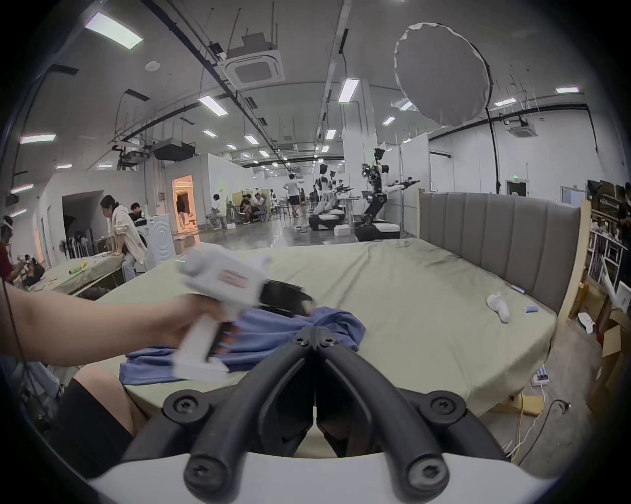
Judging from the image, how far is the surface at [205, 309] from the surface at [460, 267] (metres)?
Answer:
Roughly 0.96 m.
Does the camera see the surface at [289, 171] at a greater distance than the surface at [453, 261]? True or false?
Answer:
True.
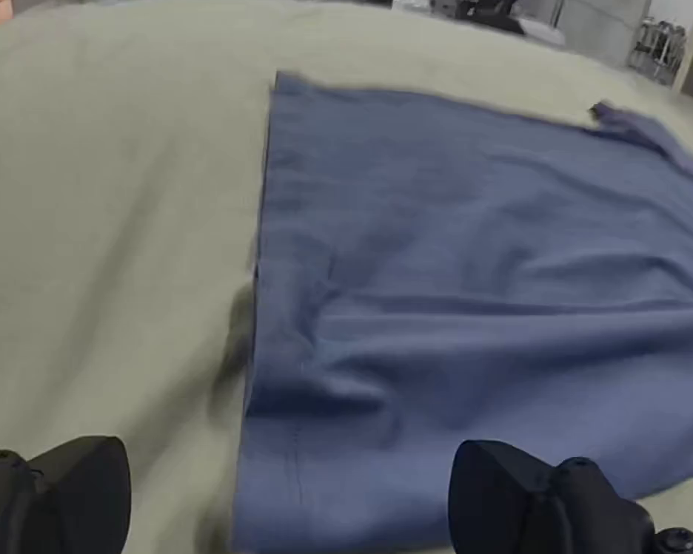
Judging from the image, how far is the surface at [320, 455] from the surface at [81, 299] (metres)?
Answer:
Roughly 0.12 m.
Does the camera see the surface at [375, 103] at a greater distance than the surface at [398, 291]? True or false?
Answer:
True.
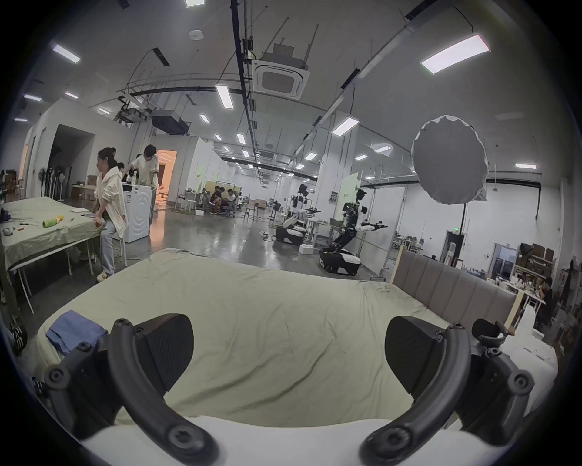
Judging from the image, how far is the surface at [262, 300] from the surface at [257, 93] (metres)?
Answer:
Roughly 7.73 m.
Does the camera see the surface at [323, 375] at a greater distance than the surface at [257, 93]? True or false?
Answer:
False.
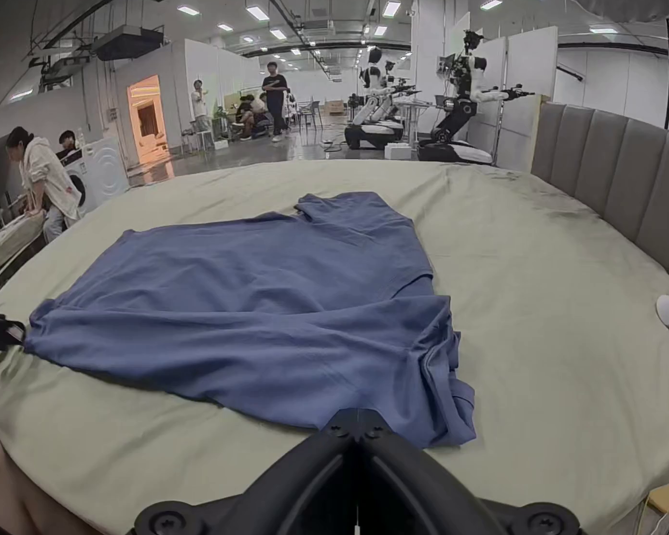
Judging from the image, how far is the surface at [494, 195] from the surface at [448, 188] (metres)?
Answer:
Roughly 0.14 m.
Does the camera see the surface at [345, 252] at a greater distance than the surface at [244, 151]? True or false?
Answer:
False.
